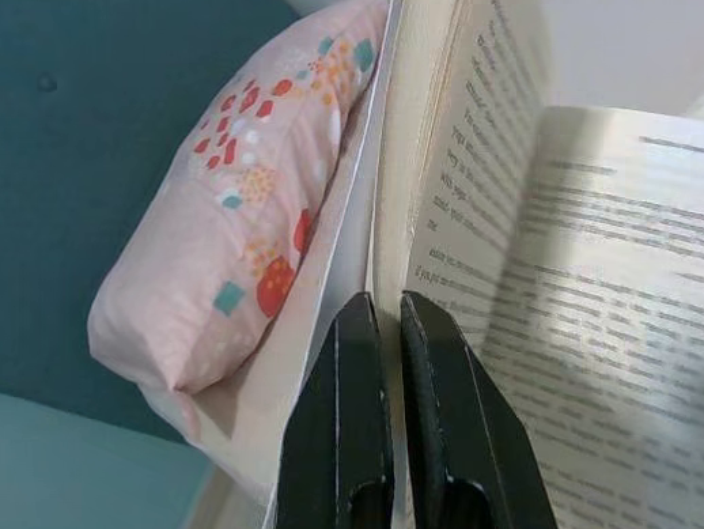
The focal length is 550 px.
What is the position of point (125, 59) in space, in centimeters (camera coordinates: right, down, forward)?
(-37.6, -33.9, 91.0)

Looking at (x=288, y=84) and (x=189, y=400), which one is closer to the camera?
(x=189, y=400)

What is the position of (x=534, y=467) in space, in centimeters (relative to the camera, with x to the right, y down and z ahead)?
(2.3, 2.5, 7.2)

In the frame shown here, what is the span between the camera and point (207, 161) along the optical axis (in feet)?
2.51

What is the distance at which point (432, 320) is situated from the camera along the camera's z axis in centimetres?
9.0

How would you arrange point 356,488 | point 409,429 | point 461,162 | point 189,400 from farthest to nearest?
point 189,400
point 461,162
point 409,429
point 356,488

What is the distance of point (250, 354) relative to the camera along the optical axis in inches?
26.81

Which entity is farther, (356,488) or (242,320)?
(242,320)

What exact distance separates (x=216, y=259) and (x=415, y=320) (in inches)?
22.80

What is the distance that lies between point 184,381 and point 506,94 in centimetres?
52.1

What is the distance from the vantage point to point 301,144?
27.99 inches

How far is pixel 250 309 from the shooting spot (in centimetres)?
64.3

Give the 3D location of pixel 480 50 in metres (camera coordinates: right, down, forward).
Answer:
(0.028, -0.046, 0.121)

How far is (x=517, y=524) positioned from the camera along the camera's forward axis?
0.212 ft

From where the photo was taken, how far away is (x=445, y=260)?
127mm

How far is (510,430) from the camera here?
0.247ft

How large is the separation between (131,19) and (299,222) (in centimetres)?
51.5

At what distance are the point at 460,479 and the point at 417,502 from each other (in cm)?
1.4

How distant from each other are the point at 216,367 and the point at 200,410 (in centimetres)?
5.0

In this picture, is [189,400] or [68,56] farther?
[68,56]

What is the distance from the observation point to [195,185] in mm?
744

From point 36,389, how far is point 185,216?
41.2cm

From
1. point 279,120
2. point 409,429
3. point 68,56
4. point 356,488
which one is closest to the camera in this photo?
point 356,488
